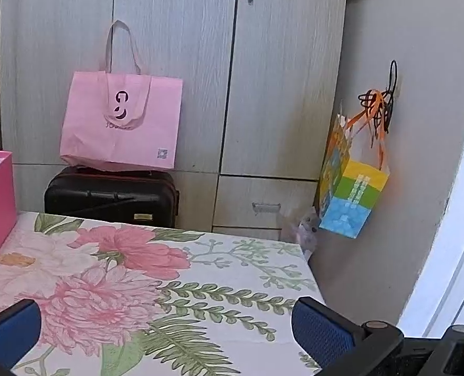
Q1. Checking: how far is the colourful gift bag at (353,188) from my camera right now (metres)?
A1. The colourful gift bag at (353,188) sits about 0.851 metres away.

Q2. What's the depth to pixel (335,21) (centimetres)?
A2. The depth is 111.6 centimetres.

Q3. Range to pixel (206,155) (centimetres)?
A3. About 121.1 centimetres from the camera.

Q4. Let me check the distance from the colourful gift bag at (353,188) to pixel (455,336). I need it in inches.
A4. Close to 31.6 inches.

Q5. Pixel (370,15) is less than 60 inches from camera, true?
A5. yes

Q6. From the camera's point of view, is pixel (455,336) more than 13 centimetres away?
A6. no

